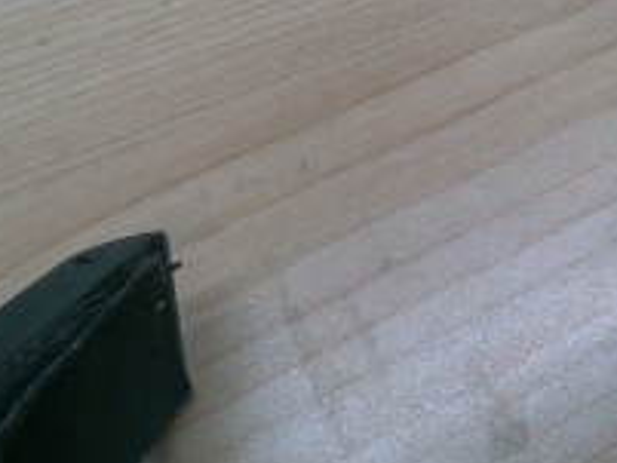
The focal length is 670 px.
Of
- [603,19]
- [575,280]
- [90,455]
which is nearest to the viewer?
[90,455]

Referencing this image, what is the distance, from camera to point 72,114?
12.7 centimetres

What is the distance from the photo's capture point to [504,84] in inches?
4.51

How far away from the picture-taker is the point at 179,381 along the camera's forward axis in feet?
0.321

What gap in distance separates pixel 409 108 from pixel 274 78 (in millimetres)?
26

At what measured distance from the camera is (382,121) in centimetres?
11.6

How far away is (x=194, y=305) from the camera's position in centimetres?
10.7

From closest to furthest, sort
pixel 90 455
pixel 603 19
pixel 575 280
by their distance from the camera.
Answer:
pixel 90 455
pixel 575 280
pixel 603 19

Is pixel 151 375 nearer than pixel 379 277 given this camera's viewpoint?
Yes

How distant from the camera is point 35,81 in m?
0.131

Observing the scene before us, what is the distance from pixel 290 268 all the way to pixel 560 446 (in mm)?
48

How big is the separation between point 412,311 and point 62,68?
0.080m

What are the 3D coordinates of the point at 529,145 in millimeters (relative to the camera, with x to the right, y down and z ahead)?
(37, -15, 109)

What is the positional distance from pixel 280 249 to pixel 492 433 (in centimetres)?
4.3

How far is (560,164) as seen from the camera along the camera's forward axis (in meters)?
0.106

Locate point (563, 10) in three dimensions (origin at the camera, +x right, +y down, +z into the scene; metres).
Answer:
(0.048, -0.042, 0.120)

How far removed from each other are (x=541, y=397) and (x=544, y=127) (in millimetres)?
46

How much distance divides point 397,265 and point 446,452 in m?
0.029

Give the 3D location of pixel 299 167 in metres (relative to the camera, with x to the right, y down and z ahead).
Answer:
(-0.001, -0.011, 0.114)

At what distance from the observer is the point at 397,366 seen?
9.7 centimetres

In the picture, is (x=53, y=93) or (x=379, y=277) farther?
(x=53, y=93)

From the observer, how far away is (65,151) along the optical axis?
0.404ft

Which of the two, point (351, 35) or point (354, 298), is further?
point (351, 35)
